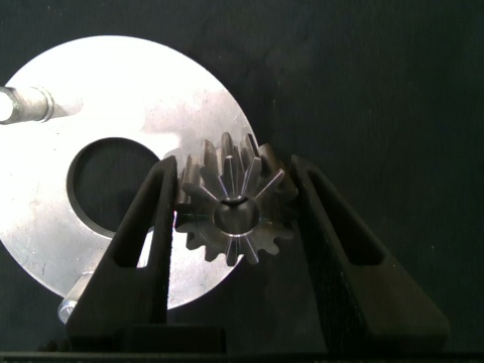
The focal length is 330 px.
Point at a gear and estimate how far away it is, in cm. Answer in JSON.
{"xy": [239, 188], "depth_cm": 10.4}
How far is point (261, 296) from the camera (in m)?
0.178
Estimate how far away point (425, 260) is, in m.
0.169
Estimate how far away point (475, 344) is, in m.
0.180
